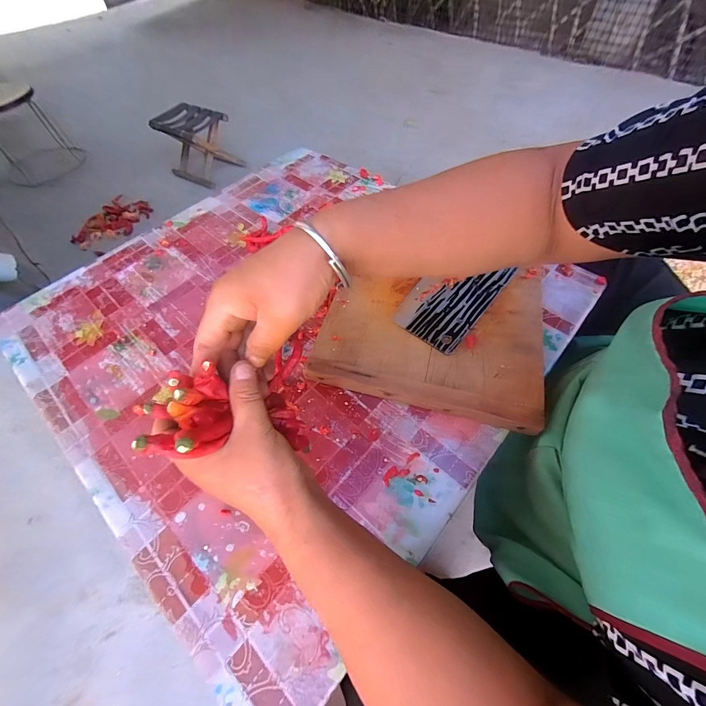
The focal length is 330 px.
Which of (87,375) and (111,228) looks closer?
(87,375)

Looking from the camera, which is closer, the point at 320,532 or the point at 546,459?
the point at 320,532

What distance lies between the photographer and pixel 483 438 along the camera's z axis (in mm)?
352

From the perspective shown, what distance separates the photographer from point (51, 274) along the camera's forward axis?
122.4 centimetres

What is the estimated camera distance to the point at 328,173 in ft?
2.117

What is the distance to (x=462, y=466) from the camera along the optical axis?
33.8 cm

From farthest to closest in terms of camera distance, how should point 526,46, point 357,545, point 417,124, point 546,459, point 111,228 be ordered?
point 526,46
point 417,124
point 111,228
point 546,459
point 357,545

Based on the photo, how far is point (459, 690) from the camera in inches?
7.15

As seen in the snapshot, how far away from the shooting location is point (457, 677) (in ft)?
0.609

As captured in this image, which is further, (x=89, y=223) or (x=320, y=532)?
(x=89, y=223)

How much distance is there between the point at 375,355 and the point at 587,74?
8.015ft

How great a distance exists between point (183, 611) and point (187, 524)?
69mm

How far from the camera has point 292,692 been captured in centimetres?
25.7

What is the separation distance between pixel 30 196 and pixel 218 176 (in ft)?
2.540

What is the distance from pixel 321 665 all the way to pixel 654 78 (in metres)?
2.661

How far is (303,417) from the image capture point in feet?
1.222

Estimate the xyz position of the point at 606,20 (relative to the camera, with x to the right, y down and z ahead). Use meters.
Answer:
(1.335, -1.747, 1.726)

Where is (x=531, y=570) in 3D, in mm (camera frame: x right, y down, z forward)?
(167, 203, 308)

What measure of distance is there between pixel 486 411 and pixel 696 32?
2.513 m

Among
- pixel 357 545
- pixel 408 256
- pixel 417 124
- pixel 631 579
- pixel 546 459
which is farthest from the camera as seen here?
pixel 417 124

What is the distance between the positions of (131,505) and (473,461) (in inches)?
13.87

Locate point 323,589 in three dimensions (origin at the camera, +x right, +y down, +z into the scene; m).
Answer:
(-0.018, 0.146, 0.202)

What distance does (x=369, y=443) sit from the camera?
1.170 ft
